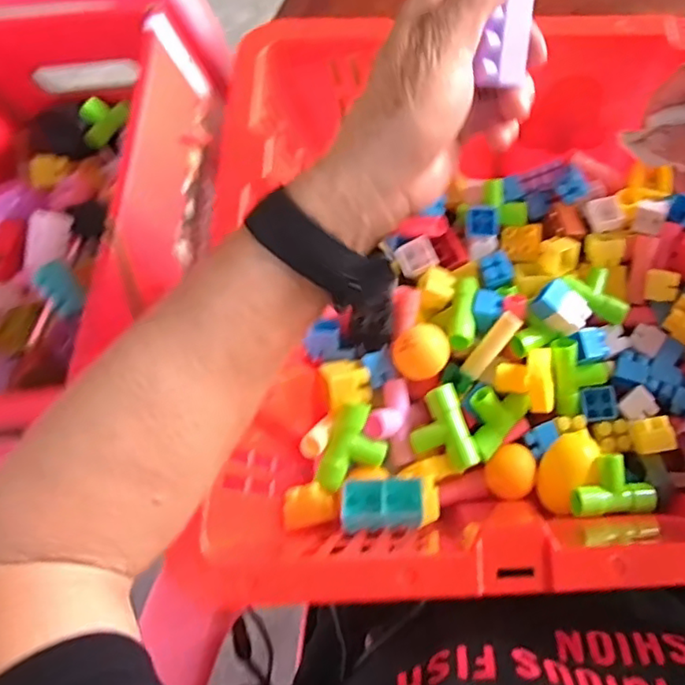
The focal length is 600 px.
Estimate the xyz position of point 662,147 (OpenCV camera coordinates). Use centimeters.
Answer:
(17.8, -10.9, 29.4)

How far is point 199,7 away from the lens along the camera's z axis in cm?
65.8

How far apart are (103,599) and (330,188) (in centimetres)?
17.4

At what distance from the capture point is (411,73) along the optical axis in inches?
8.83

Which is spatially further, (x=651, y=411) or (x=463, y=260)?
(x=463, y=260)

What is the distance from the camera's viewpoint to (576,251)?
1.462 feet

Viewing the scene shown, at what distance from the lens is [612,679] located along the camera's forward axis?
0.909 ft

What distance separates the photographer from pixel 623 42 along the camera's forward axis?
0.364m

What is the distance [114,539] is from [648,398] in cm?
34.3

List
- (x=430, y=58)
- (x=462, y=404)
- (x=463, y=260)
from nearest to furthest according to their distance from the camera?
(x=430, y=58)
(x=462, y=404)
(x=463, y=260)

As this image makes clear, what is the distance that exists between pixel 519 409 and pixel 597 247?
148mm

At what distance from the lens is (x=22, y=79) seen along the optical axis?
66.0cm

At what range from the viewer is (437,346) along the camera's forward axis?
42.7 centimetres

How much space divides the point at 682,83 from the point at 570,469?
0.256 metres

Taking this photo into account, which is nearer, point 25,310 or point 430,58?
point 430,58

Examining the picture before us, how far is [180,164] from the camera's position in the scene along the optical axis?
0.560 meters

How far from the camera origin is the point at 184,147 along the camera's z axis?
567 mm

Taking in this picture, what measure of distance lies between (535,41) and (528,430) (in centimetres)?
27.9

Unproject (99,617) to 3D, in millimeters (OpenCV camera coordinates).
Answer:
(-81, 94, 254)

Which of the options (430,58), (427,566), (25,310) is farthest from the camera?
(25,310)

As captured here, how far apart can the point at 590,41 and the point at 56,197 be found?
49.8cm

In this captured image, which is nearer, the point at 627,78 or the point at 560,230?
the point at 627,78

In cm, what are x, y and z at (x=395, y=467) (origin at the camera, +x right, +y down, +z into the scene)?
(4.2, 8.2, 43.2)
